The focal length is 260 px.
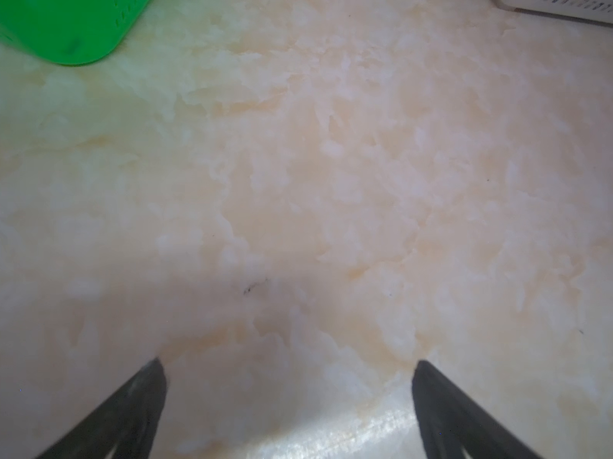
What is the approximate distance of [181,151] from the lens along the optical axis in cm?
16.3

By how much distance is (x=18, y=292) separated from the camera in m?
0.12

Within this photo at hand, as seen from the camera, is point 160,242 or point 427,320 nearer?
point 160,242

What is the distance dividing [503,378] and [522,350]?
25 mm

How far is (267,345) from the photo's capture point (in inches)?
5.73

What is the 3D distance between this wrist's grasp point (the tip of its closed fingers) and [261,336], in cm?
5.5

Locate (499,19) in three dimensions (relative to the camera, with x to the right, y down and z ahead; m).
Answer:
(0.198, -0.202, 0.282)

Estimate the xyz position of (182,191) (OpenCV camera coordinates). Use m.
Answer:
(-0.079, -0.022, 0.156)

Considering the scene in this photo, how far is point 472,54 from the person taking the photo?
0.26 meters

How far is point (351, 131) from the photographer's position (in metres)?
0.20

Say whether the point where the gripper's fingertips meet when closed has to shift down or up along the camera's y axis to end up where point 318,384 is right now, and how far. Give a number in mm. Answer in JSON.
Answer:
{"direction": "down", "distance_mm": 31}

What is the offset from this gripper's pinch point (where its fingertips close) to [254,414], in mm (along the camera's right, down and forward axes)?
(-19, 41, 41)

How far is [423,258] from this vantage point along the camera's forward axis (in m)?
0.18

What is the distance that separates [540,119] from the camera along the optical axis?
25.4 cm

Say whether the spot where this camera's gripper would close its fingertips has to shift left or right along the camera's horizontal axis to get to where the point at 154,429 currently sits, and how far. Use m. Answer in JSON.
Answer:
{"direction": "left", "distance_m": 0.044}

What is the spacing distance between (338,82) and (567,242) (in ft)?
0.71

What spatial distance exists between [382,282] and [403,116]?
0.13 meters

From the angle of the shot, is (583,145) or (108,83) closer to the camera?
(108,83)

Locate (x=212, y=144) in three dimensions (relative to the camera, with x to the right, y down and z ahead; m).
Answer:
(-0.064, -0.054, 0.170)

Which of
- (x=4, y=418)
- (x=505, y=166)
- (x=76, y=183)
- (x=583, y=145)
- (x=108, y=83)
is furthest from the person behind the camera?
(x=583, y=145)

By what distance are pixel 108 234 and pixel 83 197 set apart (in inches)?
1.06

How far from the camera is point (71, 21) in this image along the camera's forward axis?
13.1 centimetres

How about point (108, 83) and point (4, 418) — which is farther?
point (108, 83)

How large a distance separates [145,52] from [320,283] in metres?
0.19

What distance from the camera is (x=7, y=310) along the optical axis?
119mm

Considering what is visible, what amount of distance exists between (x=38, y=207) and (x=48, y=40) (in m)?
0.09

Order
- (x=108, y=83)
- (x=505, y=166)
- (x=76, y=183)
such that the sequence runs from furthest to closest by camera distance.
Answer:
(x=505, y=166)
(x=108, y=83)
(x=76, y=183)
